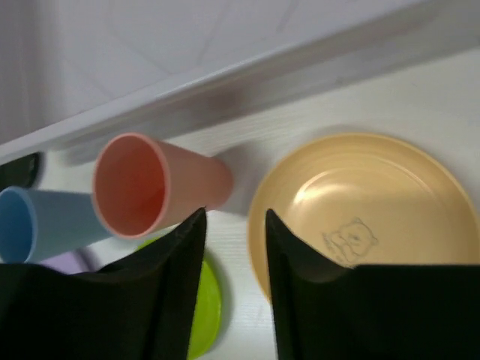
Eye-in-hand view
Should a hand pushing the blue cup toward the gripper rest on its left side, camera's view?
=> Yes.
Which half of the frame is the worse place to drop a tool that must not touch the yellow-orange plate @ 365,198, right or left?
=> Right.
